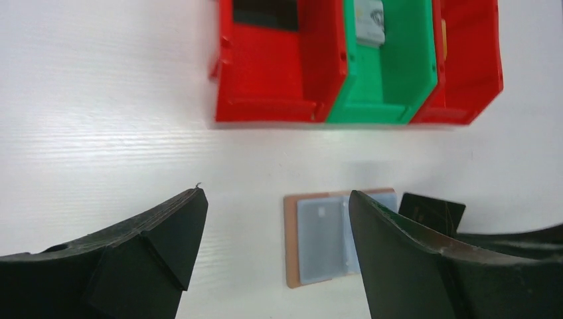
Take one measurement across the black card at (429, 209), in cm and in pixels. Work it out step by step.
True span: about 5.3 cm
Opposite edges: (402, 200), (460, 221)
Span in pixels = sqrt((460 - 402)^2 + (221 - 200)^2) = 62 px
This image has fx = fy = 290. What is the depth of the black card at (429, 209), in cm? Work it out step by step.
Distance from the camera = focal length * true span / span in pixels = 290 * 5.3 / 62 = 24.8 cm
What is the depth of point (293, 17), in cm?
33.8
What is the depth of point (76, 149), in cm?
25.2
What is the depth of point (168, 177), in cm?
28.1
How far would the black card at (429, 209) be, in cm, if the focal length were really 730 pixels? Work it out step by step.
Distance from the camera = focal length * true span / span in pixels = 730 * 5.3 / 62 = 62.4 cm
